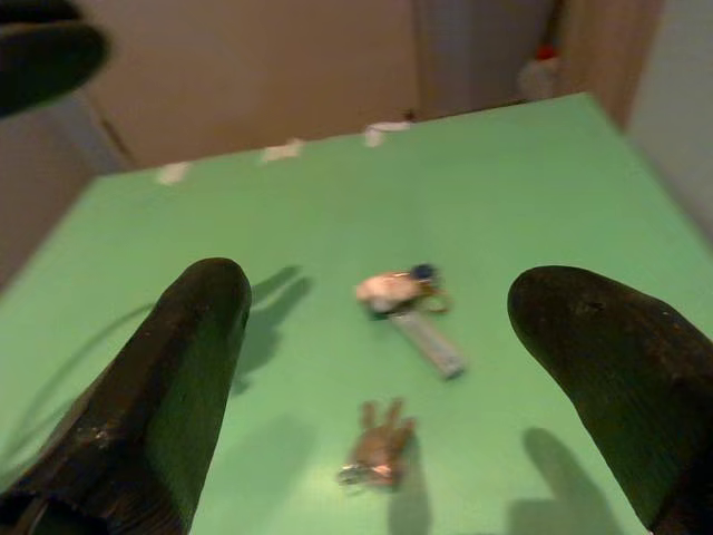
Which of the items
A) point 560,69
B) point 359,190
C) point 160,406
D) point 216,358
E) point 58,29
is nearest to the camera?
point 160,406

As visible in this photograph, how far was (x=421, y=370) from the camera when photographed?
0.302 metres

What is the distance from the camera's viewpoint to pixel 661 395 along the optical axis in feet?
0.208

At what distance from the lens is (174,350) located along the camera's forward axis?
67 millimetres

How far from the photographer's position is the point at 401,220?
0.416 m

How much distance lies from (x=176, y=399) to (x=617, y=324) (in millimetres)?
69

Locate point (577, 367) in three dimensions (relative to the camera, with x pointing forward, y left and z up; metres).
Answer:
(0.082, -0.041, -0.018)

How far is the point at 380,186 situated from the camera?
1.508 feet

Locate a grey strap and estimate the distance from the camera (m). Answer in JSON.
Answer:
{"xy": [428, 341], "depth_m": 0.317}

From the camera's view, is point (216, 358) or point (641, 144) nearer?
point (216, 358)

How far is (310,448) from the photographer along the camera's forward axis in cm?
28.3

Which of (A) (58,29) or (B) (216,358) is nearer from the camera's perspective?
(B) (216,358)

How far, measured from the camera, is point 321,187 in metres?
0.482

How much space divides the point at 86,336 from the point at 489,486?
1.172ft

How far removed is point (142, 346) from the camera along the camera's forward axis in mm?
69

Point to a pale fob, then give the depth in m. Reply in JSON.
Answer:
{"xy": [389, 289], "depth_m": 0.332}

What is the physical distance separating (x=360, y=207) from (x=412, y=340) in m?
0.168

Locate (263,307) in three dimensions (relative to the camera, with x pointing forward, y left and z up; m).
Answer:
(0.377, 0.074, -0.034)

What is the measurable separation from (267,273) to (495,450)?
23.7cm
